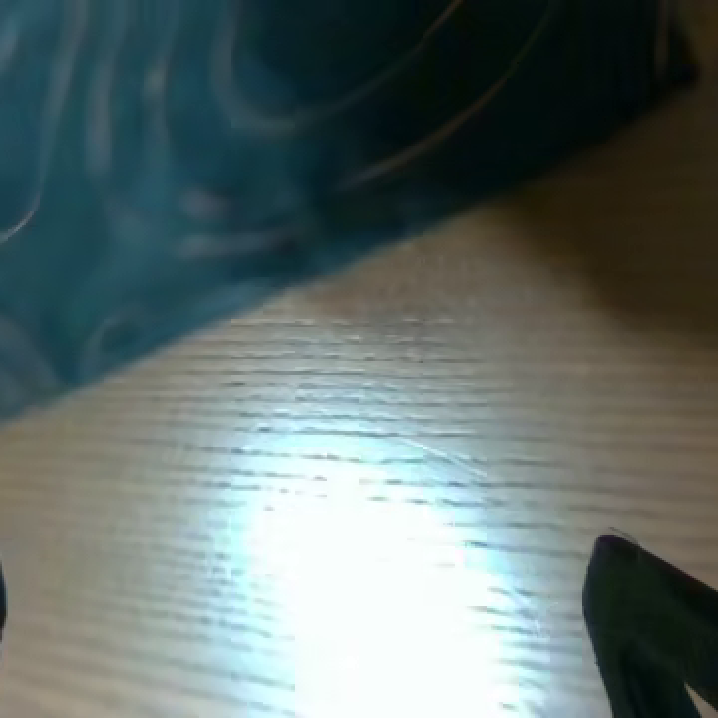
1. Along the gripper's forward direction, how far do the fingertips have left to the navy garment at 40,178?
10.0 cm from the fingertips.
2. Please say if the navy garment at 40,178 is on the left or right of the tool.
left
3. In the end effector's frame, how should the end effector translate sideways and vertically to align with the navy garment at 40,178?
Move the gripper 6.5 cm left and 4.3 cm up.
